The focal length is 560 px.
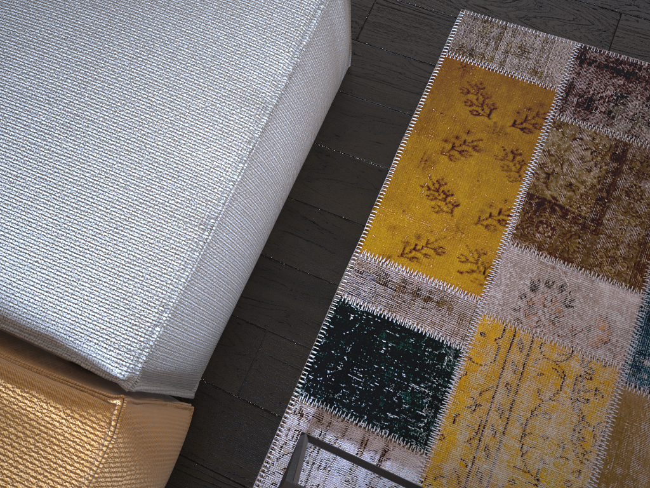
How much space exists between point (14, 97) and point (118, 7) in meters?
0.24

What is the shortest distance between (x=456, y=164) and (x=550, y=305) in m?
0.37

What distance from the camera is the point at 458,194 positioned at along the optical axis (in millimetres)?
1268

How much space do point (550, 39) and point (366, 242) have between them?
0.68 m

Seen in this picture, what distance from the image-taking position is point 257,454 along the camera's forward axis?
1143 mm

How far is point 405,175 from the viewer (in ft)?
4.23

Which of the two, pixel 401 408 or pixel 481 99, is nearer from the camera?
pixel 401 408

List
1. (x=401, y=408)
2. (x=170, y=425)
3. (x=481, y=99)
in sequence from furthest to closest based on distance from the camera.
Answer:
(x=481, y=99)
(x=401, y=408)
(x=170, y=425)

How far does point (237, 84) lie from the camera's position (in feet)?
3.24

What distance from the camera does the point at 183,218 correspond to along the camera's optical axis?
0.92m

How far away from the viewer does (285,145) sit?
3.52ft

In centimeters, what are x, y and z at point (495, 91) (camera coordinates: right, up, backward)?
(41, 37, -134)

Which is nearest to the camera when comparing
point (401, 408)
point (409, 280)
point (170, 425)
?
point (170, 425)

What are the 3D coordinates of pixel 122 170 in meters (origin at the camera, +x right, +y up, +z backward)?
(-0.33, 0.13, -0.93)

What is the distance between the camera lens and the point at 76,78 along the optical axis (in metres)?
0.97

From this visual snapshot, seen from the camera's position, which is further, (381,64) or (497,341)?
(381,64)

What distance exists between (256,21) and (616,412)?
1015 millimetres

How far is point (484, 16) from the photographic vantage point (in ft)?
4.61

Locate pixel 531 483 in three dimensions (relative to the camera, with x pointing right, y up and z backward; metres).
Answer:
(0.40, -0.45, -1.08)

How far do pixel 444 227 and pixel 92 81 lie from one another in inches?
29.9

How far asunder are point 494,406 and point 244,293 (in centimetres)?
57

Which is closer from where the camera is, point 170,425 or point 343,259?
point 170,425

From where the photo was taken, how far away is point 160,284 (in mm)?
897
